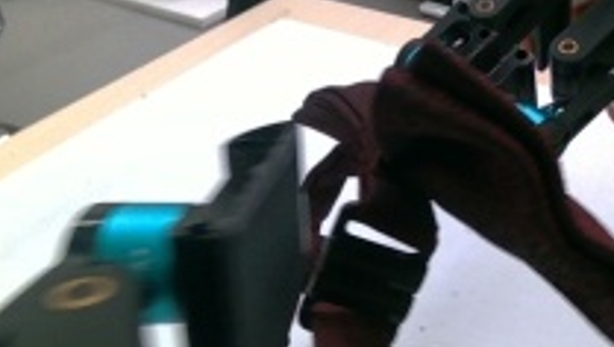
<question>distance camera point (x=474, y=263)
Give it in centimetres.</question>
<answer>38.3 cm</answer>
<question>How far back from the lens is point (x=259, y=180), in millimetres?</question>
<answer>86 mm</answer>
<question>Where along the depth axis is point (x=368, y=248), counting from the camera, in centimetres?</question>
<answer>11.5 cm</answer>
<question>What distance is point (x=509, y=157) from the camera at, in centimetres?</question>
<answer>10.8 cm</answer>
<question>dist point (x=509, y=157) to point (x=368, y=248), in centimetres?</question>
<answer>3.0 cm</answer>
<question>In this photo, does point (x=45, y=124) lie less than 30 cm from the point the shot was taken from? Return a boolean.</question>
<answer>false</answer>
